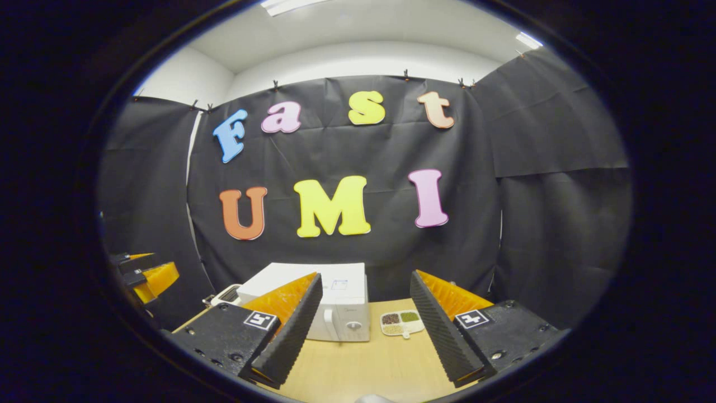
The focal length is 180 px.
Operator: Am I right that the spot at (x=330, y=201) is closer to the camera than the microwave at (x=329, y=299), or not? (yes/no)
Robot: No
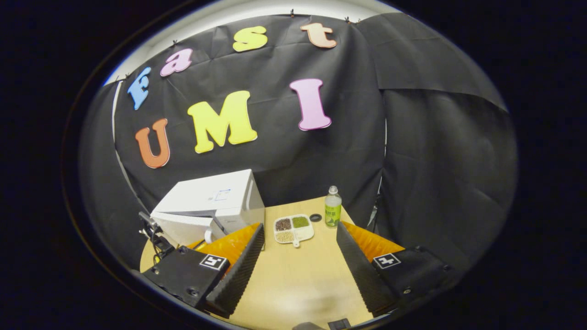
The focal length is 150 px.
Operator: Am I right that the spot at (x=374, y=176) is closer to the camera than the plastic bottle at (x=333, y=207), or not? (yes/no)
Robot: No
